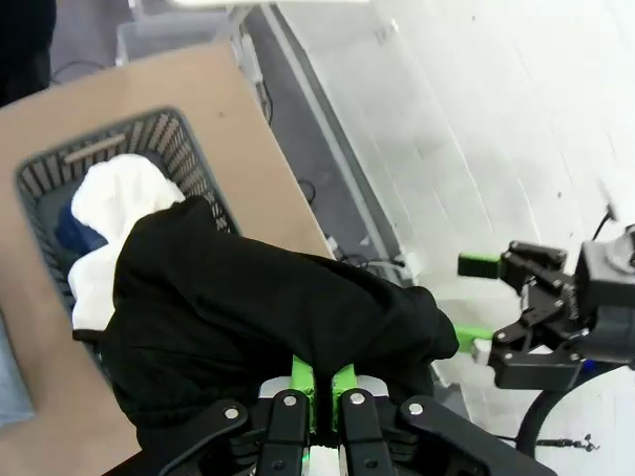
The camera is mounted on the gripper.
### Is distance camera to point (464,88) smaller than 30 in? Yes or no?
No

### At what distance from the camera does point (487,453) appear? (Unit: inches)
3.0 in

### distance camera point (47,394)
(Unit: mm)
381 mm

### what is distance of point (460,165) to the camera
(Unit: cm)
148.2 cm

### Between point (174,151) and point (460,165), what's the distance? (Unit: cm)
128.9 cm

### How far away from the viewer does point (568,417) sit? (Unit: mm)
1514 mm

